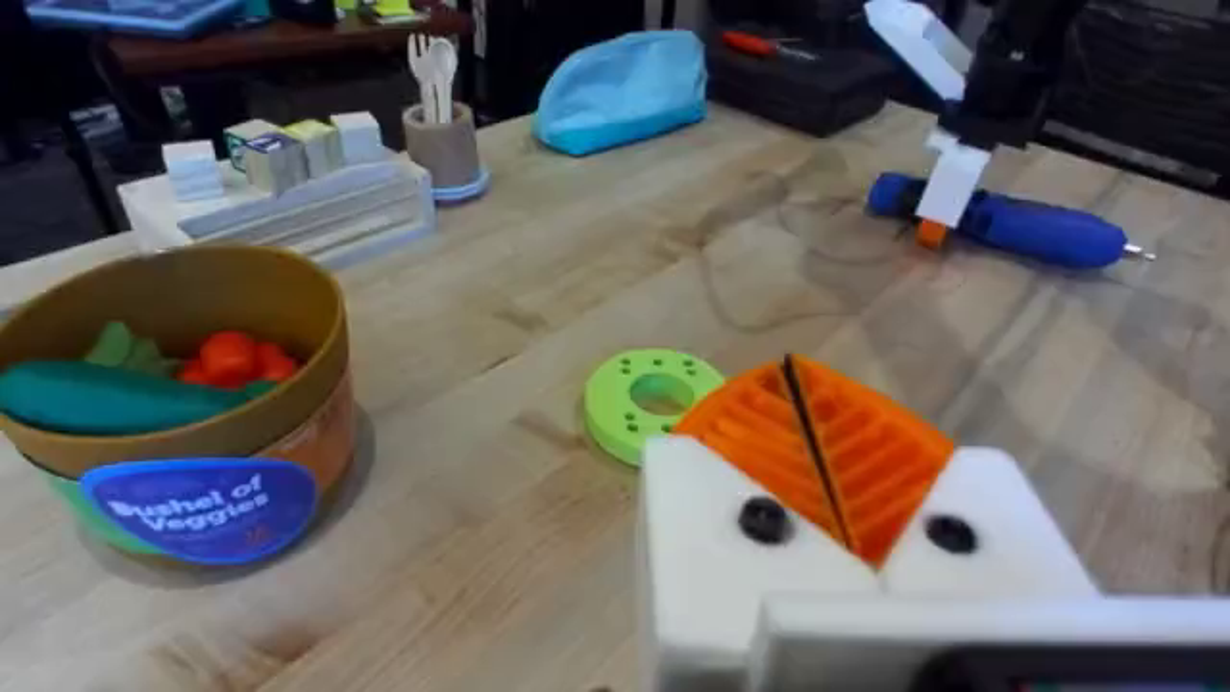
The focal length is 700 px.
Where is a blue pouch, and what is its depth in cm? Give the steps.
Pixel: (625, 87)
Edges: (606, 42), (632, 140)
Apparent span = √((632 - 606)² + (140 - 42)²) = 101 px
Actual span ≈ 9.8 cm
Distance = focal length · actual span / apparent span = 700 · 9.8 / 101 = 67.9 cm
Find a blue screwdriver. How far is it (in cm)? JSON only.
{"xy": [1061, 237], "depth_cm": 57.2}
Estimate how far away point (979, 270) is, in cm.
58.3
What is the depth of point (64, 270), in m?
0.493
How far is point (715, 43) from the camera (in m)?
0.854
